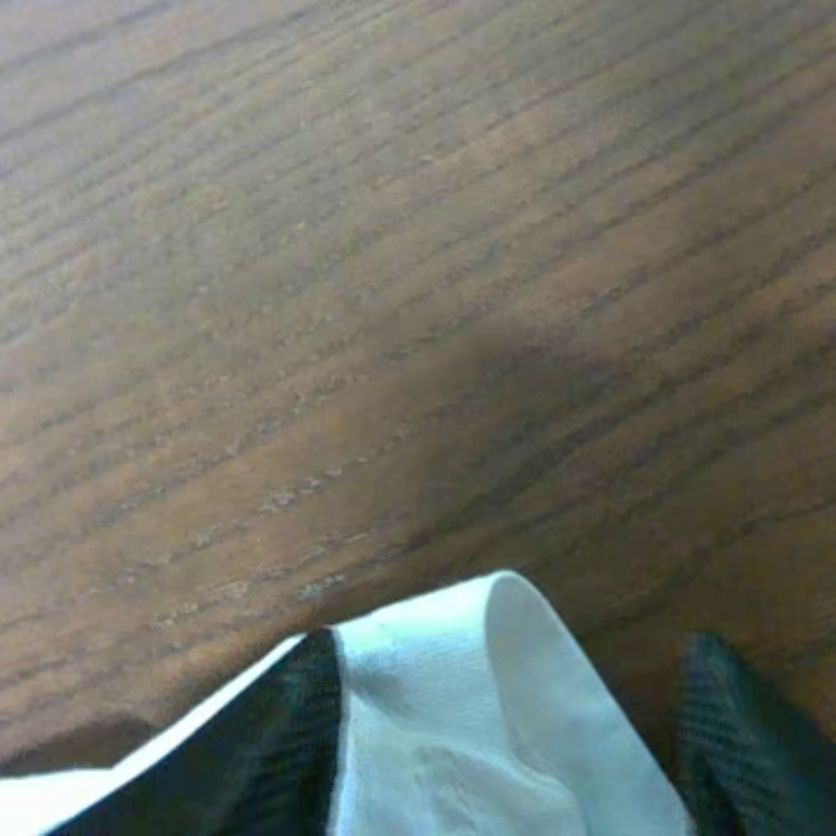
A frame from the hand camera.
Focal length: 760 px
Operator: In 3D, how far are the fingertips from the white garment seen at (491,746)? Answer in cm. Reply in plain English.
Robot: The gap from the gripper tips to the white garment seen at (491,746) is around 0.7 centimetres.
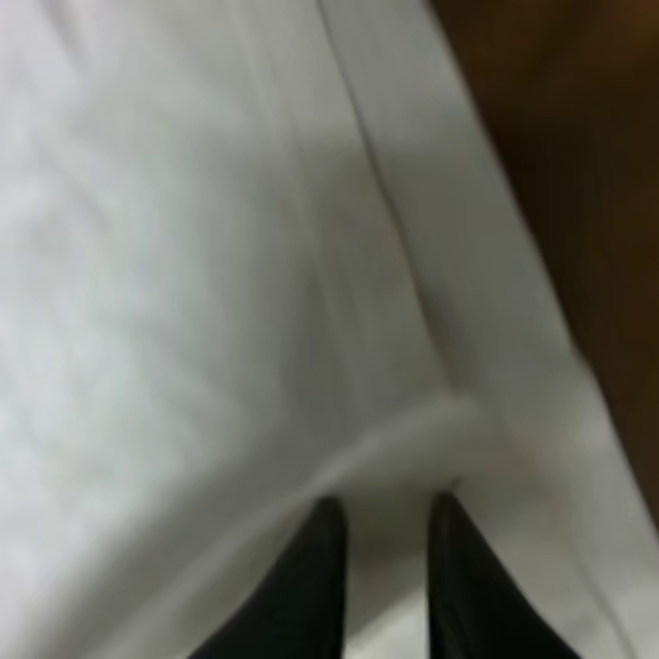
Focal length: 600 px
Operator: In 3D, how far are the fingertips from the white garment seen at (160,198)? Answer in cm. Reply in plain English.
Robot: The gap from the gripper tips to the white garment seen at (160,198) is around 9.2 centimetres.
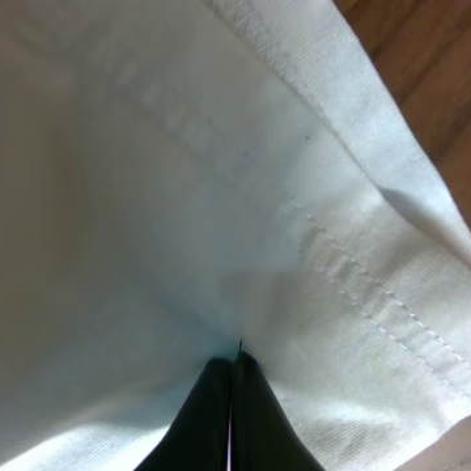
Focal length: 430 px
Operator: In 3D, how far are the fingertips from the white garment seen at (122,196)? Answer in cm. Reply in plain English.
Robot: The gap from the gripper tips to the white garment seen at (122,196) is around 4.8 centimetres.
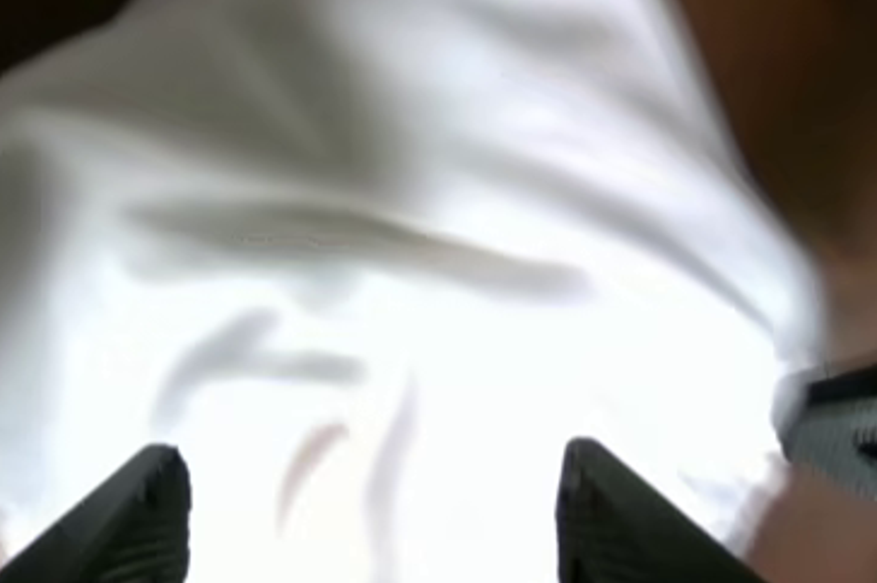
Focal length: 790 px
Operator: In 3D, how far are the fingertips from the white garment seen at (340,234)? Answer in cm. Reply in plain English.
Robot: The gap from the gripper tips to the white garment seen at (340,234) is around 8.5 centimetres.
